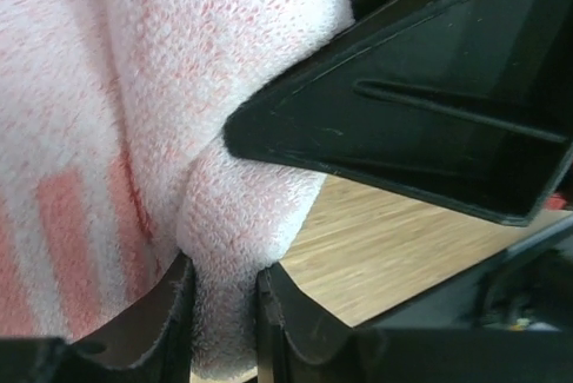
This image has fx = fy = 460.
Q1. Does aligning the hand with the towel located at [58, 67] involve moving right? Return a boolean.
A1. false

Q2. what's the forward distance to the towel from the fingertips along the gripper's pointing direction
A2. 0.9 inches

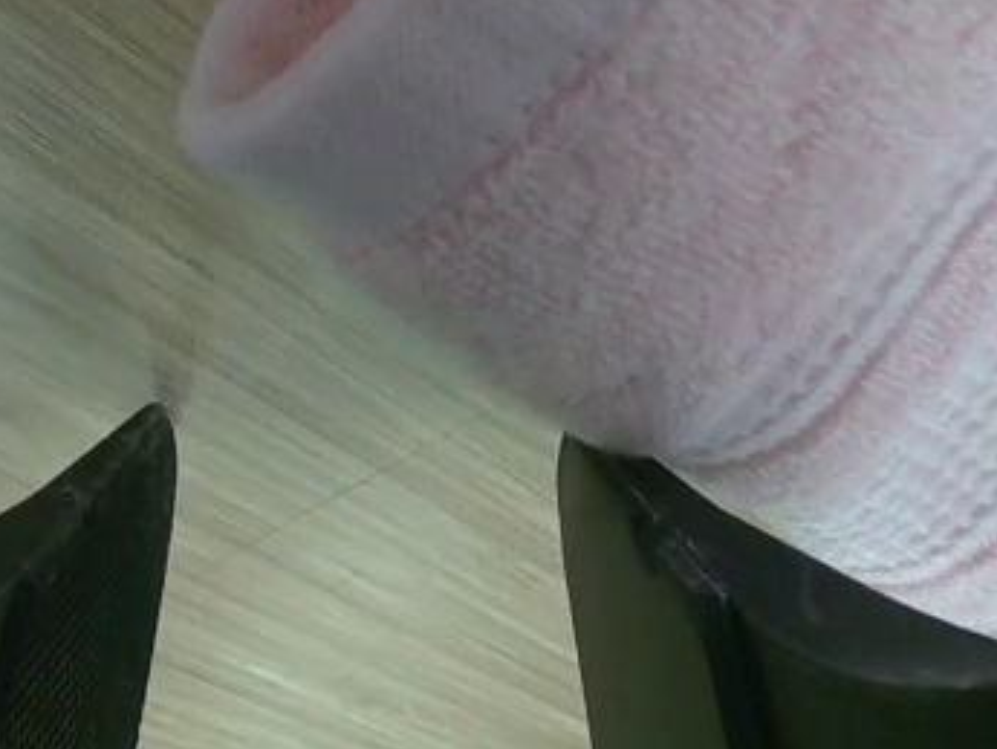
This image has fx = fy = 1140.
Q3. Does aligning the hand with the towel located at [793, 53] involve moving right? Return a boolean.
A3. true

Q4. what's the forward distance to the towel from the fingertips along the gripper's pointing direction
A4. 0.3 inches

